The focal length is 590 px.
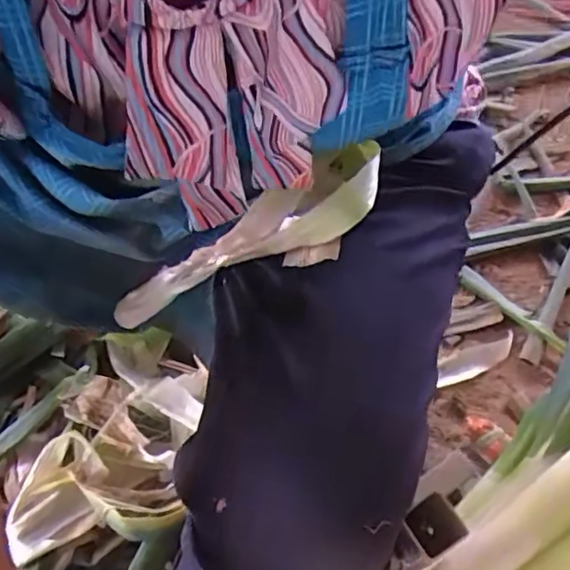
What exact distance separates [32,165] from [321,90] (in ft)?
0.72

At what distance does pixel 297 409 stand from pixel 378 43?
17.5 cm

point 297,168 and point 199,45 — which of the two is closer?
point 199,45

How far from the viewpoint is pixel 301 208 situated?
37.0 centimetres

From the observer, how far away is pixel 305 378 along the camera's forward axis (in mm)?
294

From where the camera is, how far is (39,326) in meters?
0.70

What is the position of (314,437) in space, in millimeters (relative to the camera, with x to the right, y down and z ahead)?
(14, 73, 282)

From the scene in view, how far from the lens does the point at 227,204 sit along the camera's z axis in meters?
0.33

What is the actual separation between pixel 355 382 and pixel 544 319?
1.977 feet

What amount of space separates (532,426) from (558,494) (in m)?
0.19

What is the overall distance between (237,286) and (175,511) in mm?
314

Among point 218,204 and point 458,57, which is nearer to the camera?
point 458,57

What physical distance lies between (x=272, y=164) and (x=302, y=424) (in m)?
0.14

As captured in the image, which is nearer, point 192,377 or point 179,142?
point 179,142

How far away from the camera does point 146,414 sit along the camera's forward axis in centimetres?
63.4

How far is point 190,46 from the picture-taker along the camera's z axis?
0.778 ft

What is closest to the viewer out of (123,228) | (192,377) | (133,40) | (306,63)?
(133,40)

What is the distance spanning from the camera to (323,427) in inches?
11.19

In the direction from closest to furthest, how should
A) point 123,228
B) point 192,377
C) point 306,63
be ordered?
point 306,63 < point 123,228 < point 192,377

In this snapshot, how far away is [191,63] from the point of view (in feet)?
0.80

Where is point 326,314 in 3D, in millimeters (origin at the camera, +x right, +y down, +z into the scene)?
(22, 15, 316)

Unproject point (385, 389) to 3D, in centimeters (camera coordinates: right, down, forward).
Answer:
(5.2, 5.4, 30.6)

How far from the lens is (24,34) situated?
238 millimetres
